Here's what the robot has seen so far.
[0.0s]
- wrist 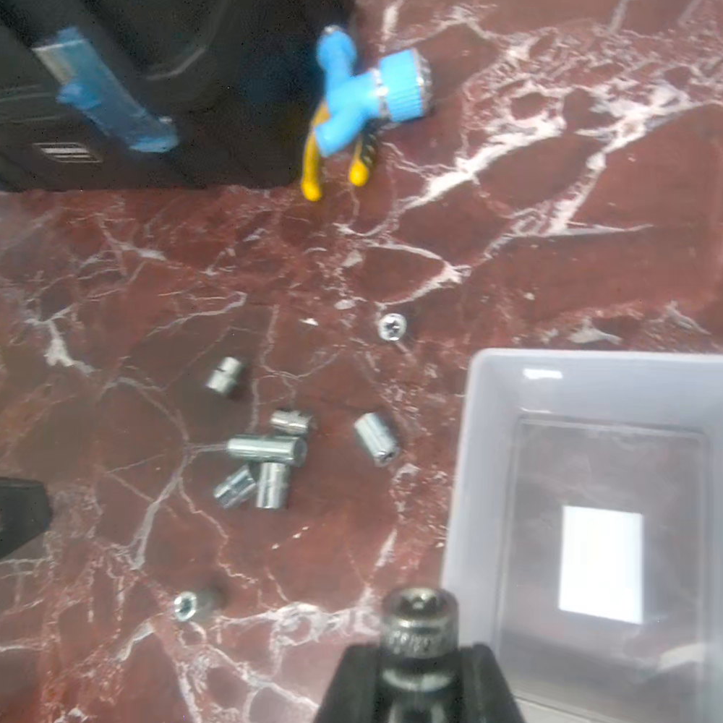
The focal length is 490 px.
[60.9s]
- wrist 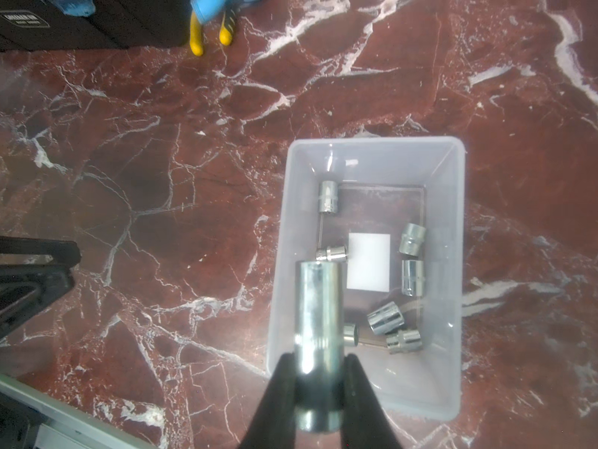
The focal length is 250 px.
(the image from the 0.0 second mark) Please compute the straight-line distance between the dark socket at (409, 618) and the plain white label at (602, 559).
It comes to 176 mm.
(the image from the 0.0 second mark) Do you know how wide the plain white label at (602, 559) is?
I'd say 37 mm.
